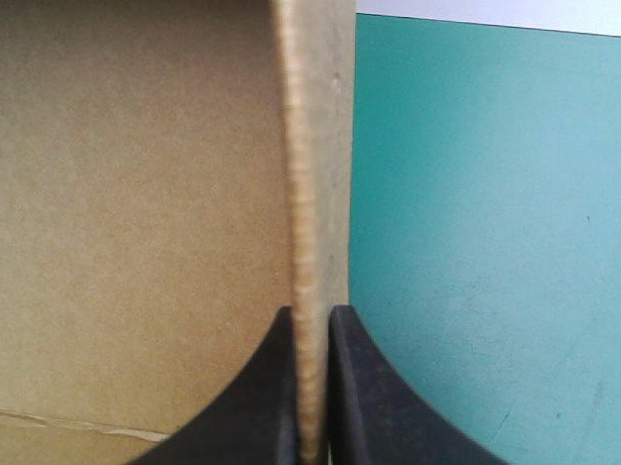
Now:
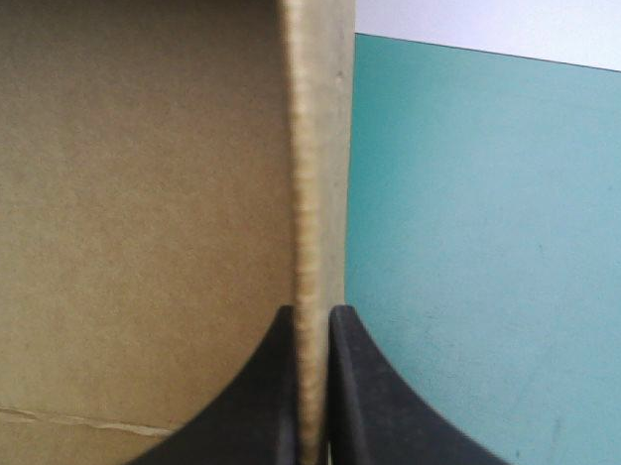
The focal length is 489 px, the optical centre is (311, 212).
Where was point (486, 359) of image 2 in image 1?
[530, 325]
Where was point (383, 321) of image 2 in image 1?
[428, 290]
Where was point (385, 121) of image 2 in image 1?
[431, 102]
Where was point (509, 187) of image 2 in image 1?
[555, 161]
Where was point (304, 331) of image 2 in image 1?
moved
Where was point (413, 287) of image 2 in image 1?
[457, 258]
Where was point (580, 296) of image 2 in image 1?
out of view
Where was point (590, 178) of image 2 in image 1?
out of view
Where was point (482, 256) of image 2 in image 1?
[527, 228]
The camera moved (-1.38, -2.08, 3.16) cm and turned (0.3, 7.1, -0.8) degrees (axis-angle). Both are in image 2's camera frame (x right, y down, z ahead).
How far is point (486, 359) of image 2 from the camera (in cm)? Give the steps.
Match in image 1: (530, 325)
Lens distortion: small
Without the rotation = (530, 325) rotated by (-0.3, -7.1, 0.8) degrees = (459, 325)
Shift in y = 325 - 359 = -34 px
Pixels from centre = 325 - 212 = 113 px
Depth = (focal length · move down - pixels from centre · move ahead) / shift = (489 · (-2.08) - 113 · 3.16) / (-34) = (-1017.12 - 357.08) / (-34) = -1374.2 / (-34) = 40.4 cm
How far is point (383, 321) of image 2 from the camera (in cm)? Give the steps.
Match in image 1: (428, 290)
Lens distortion: small
Without the rotation = (428, 290) rotated by (-0.3, -7.1, 0.8) degrees = (364, 292)
Shift in y = 292 - 321 = -29 px
Pixels from centre = 292 - 212 = 80 px
Depth = (focal length · move down - pixels from centre · move ahead) / shift = (489 · (-2.08) - 80 · 3.16) / (-29) = (-1017.12 - 252.8) / (-29) = -1269.92 / (-29) = 43.8 cm
